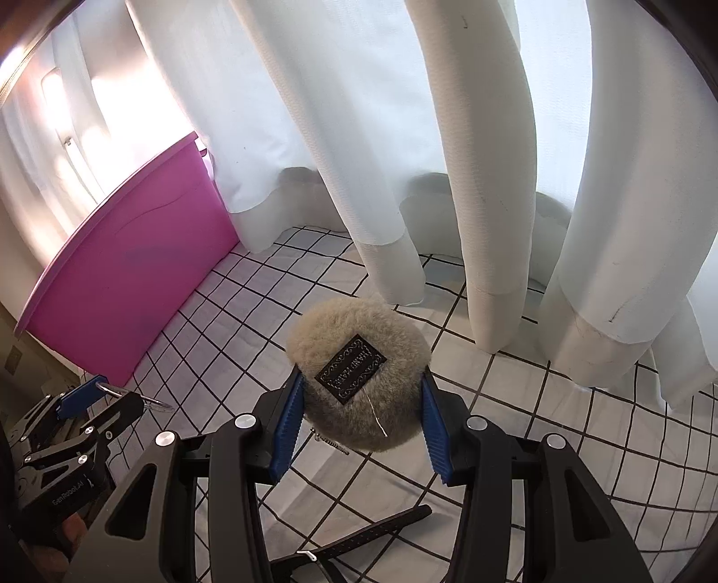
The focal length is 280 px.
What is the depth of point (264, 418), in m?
0.08
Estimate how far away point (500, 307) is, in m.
0.15
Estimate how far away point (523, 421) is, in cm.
15.6
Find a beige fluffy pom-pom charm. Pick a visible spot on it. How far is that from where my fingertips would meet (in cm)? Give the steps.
Where the fingertips would meet: pixel (362, 380), depth ≈ 12.9 cm
Beige fluffy pom-pom charm: pixel (359, 372), depth ≈ 10.1 cm
Forward = object depth - fingertip depth = 10.1 - 12.9 = -2.8 cm
Right of the fingertips ≈ -0.1 cm
Down from the fingertips ≈ -1.1 cm
Distance = √(forward² + right² + down²) = √((-2.8)² + (-0.1)² + (-1.1)²) = 3.0 cm
